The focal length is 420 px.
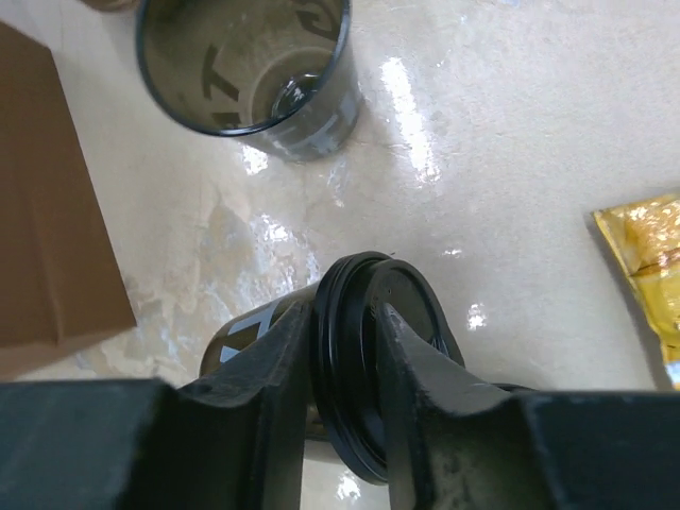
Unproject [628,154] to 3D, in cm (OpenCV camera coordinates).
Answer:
(14.2, -5.4, 21.0)

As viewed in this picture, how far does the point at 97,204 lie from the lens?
27.7 cm

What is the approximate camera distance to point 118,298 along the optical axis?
263mm

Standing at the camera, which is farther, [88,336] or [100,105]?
[100,105]

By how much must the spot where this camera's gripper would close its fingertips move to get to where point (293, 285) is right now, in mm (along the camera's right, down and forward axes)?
(-31, -4, 97)

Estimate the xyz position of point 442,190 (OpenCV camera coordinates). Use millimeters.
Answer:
(52, -39, 230)

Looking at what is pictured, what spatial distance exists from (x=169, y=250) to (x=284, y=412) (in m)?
0.219

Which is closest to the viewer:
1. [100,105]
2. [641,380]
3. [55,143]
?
[641,380]

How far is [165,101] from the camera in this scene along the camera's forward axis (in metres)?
0.163

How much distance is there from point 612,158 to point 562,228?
0.043 meters

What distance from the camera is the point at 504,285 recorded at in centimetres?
22.1

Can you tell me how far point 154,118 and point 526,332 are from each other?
0.858 feet

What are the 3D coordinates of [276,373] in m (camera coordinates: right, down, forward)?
(-0.014, 0.023, 0.084)

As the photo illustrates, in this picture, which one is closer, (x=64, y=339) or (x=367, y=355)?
(x=367, y=355)

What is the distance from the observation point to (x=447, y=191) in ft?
0.752

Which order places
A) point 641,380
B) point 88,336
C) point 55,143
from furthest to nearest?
point 55,143
point 88,336
point 641,380

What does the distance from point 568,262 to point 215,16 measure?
0.693 ft

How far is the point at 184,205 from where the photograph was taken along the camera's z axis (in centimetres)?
26.5

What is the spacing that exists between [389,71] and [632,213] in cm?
14.7

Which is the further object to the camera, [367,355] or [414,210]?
[414,210]

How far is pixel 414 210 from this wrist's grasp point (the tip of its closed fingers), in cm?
10.3

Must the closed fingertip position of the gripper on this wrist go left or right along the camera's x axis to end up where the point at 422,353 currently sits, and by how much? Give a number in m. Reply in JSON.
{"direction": "right", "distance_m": 0.018}

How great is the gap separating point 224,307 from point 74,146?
0.153m

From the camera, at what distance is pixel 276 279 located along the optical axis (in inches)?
9.81

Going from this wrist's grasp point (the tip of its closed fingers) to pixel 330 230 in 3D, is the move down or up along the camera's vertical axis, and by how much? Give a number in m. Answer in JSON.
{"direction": "up", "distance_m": 0.036}

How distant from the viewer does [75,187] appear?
0.867ft

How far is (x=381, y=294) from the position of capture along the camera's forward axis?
0.157 metres
